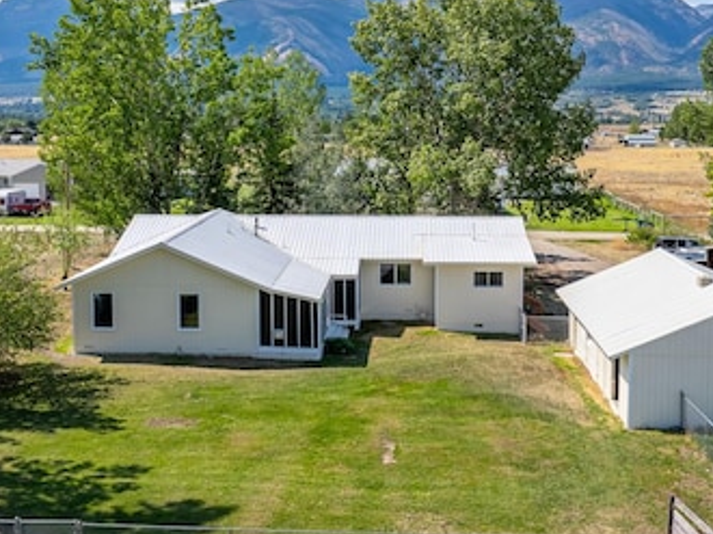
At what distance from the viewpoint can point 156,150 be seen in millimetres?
47414

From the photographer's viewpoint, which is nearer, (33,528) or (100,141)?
(33,528)

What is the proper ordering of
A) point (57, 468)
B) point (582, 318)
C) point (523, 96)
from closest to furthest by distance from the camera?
point (57, 468), point (582, 318), point (523, 96)

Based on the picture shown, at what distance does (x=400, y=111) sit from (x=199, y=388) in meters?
22.4

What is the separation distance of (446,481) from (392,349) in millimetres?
12221

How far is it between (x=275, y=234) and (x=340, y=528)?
20.8 m

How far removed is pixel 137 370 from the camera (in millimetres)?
29802

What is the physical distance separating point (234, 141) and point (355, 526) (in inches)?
1268

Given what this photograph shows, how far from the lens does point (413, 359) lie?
30106 mm

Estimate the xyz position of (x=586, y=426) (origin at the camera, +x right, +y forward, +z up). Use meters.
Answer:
(5.97, 23.82, -4.09)

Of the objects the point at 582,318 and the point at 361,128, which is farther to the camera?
the point at 361,128

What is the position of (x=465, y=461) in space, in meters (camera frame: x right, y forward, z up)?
(2.51, 21.23, -4.41)

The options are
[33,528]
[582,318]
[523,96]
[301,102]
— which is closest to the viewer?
[33,528]

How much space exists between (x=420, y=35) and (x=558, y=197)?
1079cm

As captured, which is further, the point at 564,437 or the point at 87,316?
the point at 87,316

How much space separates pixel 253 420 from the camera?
24347 mm

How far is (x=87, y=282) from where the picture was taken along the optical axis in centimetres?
3119

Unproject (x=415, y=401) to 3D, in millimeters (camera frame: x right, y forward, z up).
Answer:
(1679, 25848, -3705)

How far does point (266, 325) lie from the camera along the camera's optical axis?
31262 mm

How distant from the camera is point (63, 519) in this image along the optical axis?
18.2m

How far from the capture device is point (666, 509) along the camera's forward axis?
18.8m

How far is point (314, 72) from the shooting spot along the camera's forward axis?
2478 inches

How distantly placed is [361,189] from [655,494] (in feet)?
104
